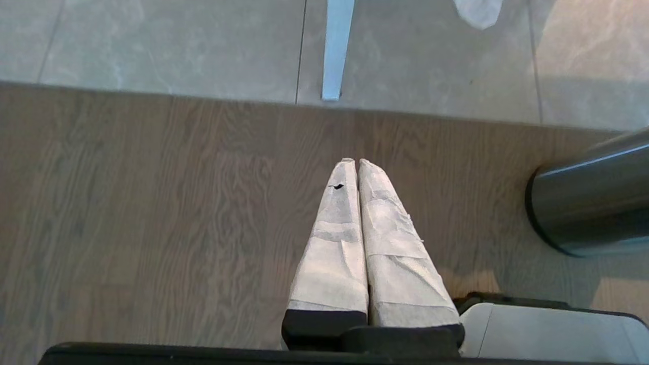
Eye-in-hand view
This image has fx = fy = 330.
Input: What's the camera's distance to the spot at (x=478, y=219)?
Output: about 74.9 centimetres
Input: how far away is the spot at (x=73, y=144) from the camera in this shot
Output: about 74.8 centimetres
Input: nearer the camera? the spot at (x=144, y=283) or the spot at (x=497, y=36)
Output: the spot at (x=144, y=283)
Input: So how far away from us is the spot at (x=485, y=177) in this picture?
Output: about 77.3 centimetres
